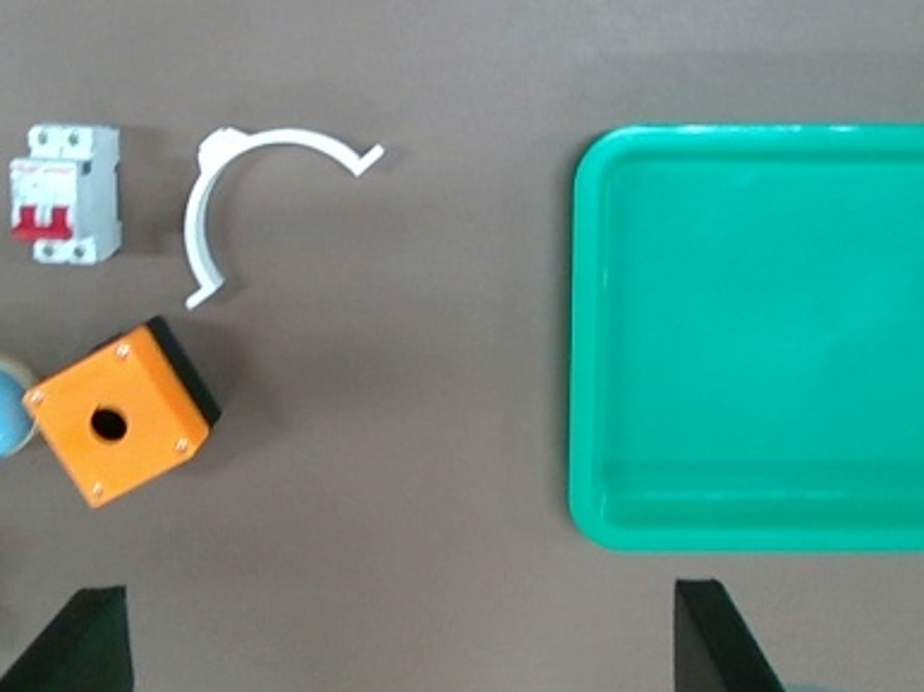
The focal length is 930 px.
Q1. Judging by the image, how wide do you think the circuit breaker seen at (65, 221) is?
A1. 5.7cm.

Q2. From where this photo was taken, how far away is the circuit breaker seen at (65, 221)?
A2. 50.2cm.

